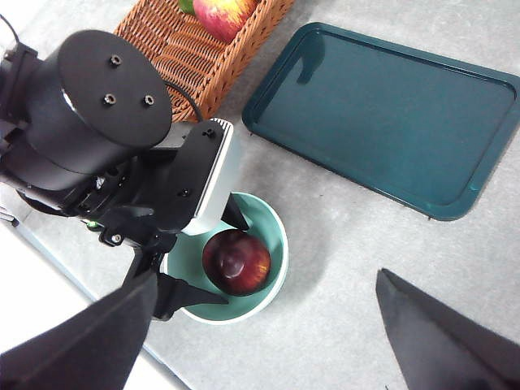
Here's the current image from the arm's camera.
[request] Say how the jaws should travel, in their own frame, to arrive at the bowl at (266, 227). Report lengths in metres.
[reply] left 0.001 metres; down 0.089 metres; forward 0.221 metres
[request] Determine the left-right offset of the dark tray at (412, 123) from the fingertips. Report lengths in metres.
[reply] right 0.148 metres
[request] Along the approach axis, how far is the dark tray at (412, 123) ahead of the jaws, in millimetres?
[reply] around 270 millimetres
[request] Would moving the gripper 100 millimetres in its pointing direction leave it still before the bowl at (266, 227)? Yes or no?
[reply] yes
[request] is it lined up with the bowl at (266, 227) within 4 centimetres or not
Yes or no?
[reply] no
